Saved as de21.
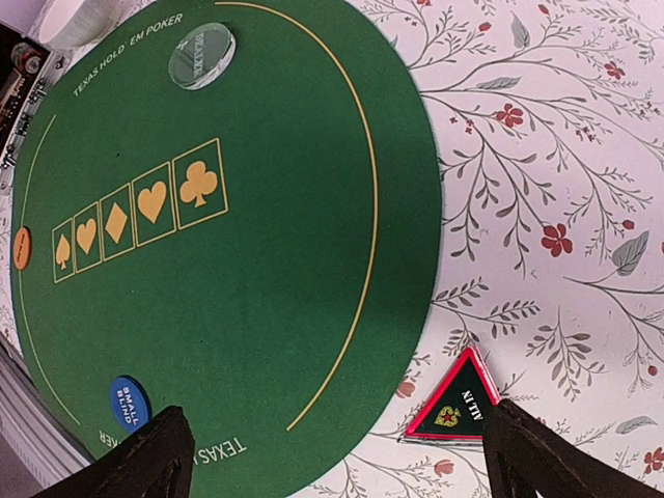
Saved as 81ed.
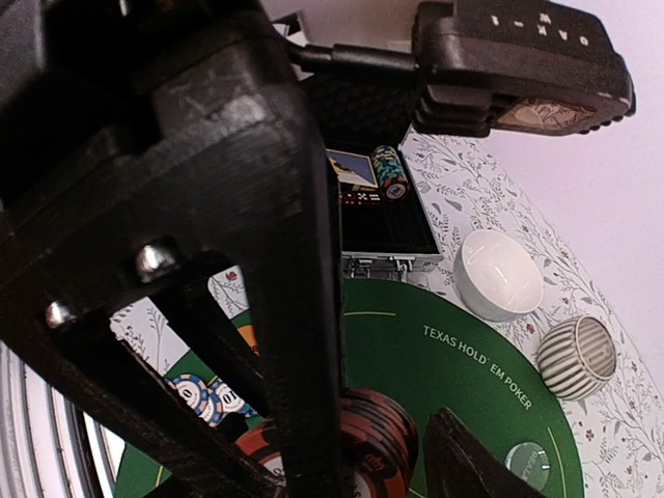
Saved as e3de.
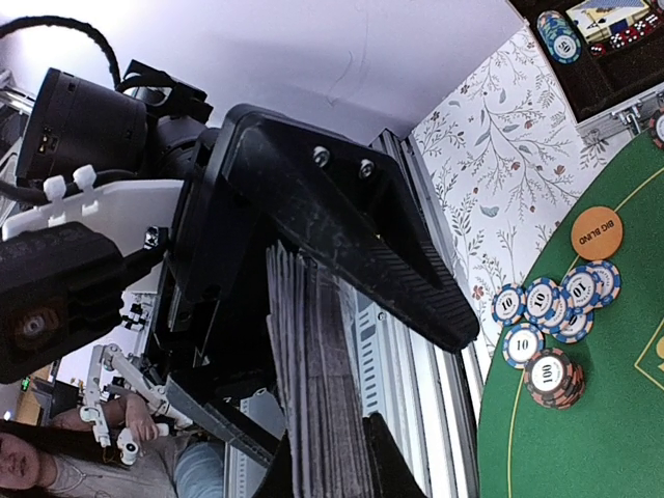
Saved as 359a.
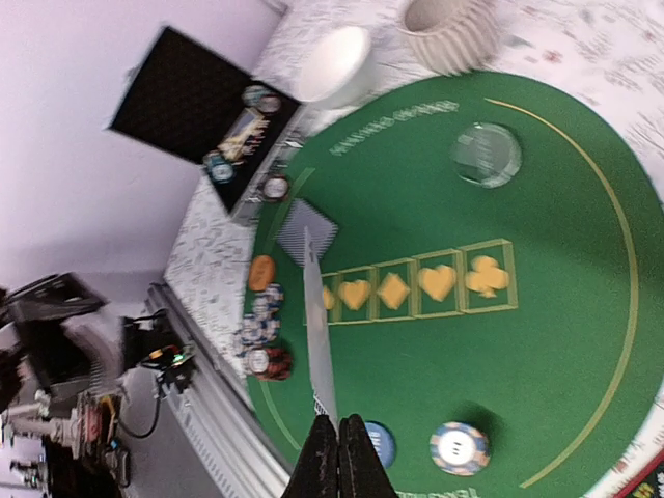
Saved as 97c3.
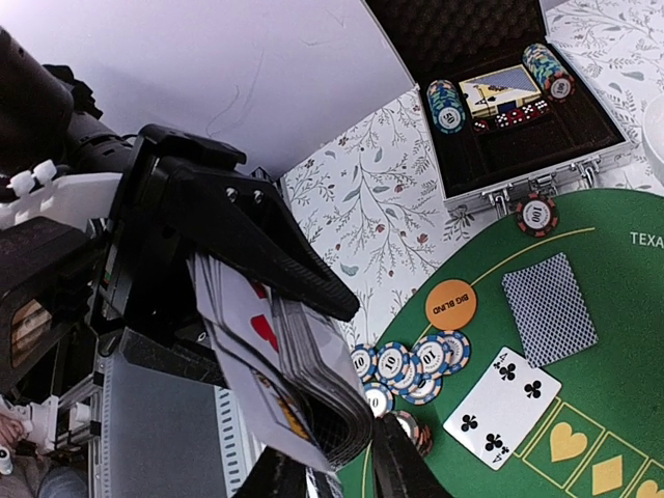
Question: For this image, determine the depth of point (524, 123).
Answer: 33.9 centimetres

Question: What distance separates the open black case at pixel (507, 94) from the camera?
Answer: 35.4 centimetres

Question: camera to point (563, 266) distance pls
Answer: 26.0 centimetres

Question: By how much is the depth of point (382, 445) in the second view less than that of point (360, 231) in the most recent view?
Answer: 35.4 centimetres

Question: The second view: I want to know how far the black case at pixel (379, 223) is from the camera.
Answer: 43.4 centimetres

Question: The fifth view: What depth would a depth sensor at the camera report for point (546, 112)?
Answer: 32.5 centimetres

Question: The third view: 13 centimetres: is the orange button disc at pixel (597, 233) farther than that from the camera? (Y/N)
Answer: Y

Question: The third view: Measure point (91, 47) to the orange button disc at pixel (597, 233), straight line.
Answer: 74.0 centimetres

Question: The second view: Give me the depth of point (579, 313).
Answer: 45.2 centimetres

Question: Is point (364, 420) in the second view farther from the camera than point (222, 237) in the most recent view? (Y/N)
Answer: N

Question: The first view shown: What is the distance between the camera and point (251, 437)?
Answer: 20.0 centimetres

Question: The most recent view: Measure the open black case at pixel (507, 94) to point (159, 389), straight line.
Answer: 64.4 centimetres

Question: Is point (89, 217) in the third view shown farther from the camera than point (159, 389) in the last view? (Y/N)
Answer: N

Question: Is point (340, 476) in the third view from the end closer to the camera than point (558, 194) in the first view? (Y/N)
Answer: Y

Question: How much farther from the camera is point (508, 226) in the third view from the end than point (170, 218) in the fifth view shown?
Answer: 21.2 centimetres

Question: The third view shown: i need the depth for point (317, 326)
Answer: 9.2 centimetres

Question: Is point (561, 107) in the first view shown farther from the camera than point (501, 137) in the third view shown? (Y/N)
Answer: N

